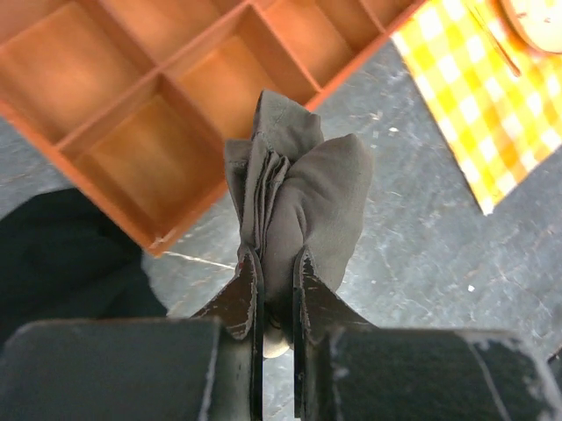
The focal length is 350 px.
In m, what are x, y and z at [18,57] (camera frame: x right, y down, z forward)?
(-0.180, -0.104, 0.229)

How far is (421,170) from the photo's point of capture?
1.198 feet

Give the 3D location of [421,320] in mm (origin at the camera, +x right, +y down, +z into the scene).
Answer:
(144, 115, 364)

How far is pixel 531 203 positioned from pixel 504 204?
0.168 ft

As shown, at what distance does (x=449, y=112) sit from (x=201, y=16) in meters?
0.270

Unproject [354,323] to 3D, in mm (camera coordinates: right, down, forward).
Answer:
(15, 25, 76)

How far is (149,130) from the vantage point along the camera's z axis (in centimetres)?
26.0

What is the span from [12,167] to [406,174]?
1.098 ft

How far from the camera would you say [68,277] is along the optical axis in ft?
0.750

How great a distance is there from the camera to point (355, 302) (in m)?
0.333

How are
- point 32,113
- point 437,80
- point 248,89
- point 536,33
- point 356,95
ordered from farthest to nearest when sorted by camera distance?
point 536,33, point 437,80, point 356,95, point 248,89, point 32,113

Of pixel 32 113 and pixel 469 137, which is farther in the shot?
pixel 469 137

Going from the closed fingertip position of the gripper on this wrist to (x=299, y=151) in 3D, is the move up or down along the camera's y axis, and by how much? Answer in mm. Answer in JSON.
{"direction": "up", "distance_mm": 48}

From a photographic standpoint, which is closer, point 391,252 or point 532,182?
point 391,252

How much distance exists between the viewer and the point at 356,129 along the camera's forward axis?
13.16 inches

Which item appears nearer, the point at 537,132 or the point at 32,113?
the point at 32,113

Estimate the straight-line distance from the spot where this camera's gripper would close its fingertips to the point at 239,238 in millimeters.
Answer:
149

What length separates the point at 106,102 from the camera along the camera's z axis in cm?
24.8

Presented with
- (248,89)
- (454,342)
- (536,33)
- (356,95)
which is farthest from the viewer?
(536,33)

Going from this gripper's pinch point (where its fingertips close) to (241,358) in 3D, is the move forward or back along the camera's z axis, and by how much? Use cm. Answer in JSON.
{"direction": "back", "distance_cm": 10.0}

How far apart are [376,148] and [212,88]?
6.57 inches

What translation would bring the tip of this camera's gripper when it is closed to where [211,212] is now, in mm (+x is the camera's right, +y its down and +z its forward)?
(-59, -18, 132)

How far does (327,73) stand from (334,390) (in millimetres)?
323

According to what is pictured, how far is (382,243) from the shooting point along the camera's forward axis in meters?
0.345

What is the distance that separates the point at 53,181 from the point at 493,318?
18.33 inches

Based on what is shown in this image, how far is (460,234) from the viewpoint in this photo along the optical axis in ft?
1.266

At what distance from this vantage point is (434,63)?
367 mm
